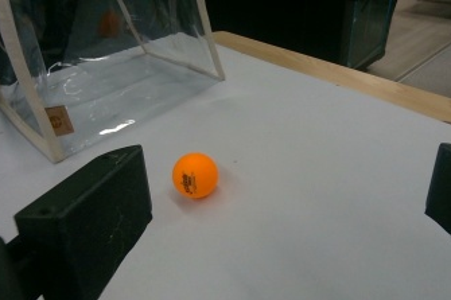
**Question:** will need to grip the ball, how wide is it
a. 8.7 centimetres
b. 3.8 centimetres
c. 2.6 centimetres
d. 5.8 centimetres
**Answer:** b. 3.8 centimetres

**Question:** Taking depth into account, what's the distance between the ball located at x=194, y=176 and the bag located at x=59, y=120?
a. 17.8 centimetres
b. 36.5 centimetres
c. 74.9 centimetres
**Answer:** a. 17.8 centimetres

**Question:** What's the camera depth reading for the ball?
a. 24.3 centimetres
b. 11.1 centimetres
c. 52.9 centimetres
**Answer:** a. 24.3 centimetres

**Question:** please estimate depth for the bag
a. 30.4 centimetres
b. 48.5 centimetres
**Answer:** a. 30.4 centimetres

